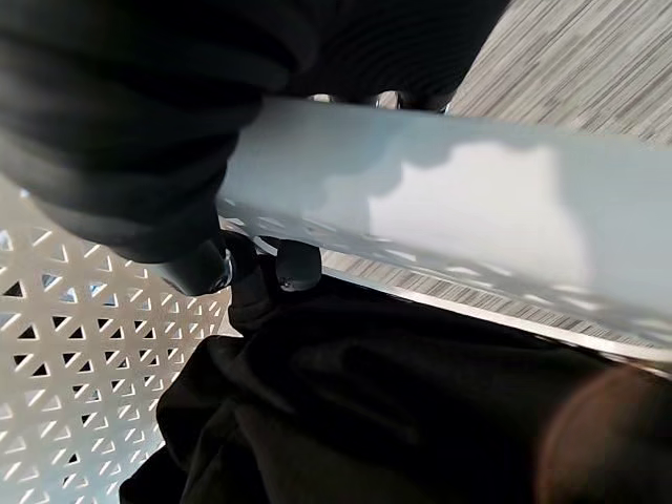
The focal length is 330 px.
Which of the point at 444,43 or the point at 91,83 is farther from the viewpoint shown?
the point at 444,43

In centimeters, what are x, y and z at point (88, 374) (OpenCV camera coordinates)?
(-12.2, 5.6, 17.5)

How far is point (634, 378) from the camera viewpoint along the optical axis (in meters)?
0.150

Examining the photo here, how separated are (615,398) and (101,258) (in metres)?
0.252

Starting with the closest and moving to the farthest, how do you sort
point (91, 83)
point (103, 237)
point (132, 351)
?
point (91, 83) < point (103, 237) < point (132, 351)

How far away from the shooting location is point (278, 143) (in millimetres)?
77

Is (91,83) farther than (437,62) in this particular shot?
No

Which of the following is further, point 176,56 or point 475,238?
point 475,238

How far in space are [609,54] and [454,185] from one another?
3.190 ft

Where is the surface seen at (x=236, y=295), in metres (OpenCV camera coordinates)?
(-0.031, 0.010, 0.125)

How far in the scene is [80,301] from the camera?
0.164m

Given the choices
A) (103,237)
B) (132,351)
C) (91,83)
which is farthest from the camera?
(132,351)

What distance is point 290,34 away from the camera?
5.1cm

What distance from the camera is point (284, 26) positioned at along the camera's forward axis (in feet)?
0.162

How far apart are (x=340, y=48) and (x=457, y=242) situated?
43 mm

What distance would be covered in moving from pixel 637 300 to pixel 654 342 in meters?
0.020

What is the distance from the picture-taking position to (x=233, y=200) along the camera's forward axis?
0.280 ft

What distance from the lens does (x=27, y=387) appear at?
0.152 m

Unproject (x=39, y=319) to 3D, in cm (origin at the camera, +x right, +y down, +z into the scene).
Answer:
(-12.6, 2.3, 15.0)

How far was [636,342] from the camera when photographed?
0.472 feet

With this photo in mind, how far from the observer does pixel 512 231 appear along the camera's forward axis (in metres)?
0.062

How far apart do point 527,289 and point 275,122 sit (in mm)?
67

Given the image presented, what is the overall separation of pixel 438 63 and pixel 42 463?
237mm
